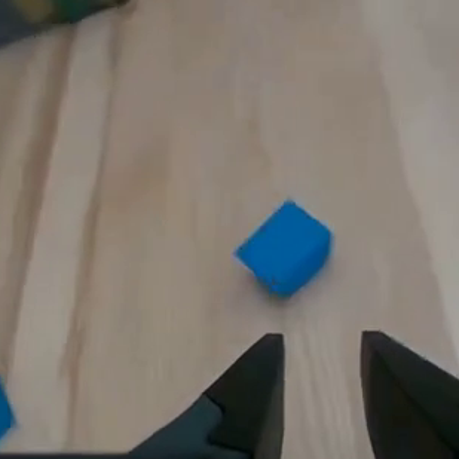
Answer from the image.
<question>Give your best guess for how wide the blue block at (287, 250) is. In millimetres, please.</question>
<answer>around 39 mm</answer>
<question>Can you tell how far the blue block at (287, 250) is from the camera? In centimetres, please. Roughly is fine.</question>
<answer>around 22 cm</answer>
